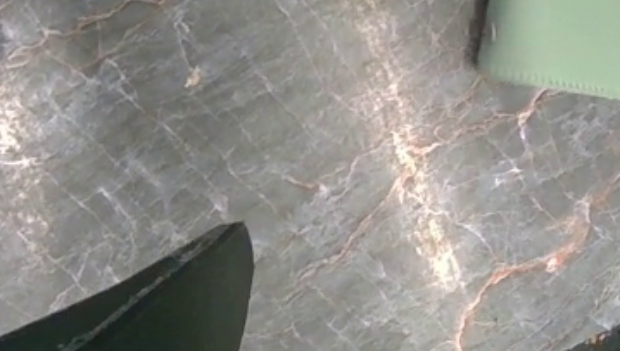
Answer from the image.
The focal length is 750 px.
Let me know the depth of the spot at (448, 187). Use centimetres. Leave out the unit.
28.2

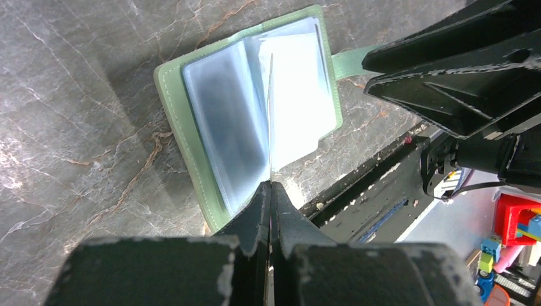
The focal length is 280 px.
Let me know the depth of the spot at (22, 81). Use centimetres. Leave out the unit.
12.3

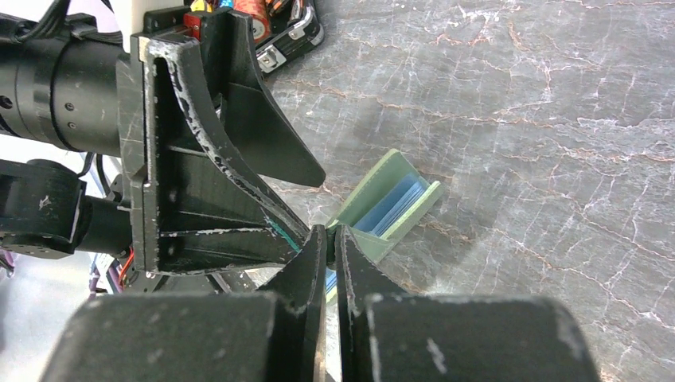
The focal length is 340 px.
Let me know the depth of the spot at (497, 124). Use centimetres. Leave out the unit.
24.5

